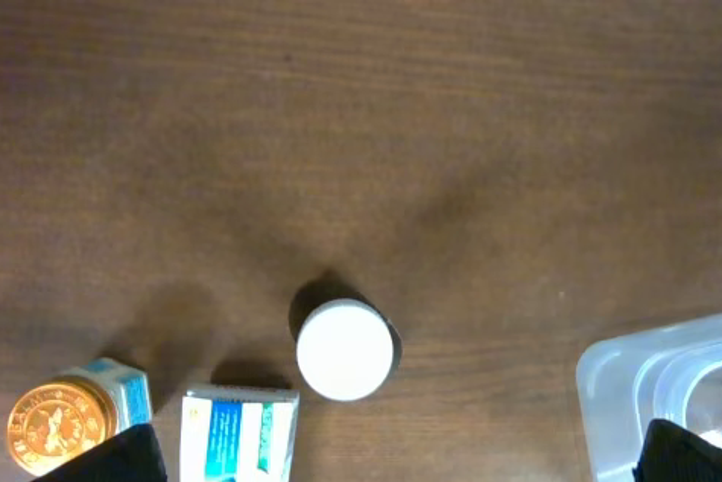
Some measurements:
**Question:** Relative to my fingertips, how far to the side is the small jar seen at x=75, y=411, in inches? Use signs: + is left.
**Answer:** +5.2

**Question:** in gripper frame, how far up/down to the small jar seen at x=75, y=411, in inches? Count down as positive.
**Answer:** +2.5

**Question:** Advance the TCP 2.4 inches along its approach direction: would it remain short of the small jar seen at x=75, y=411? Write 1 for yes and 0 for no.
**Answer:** 1

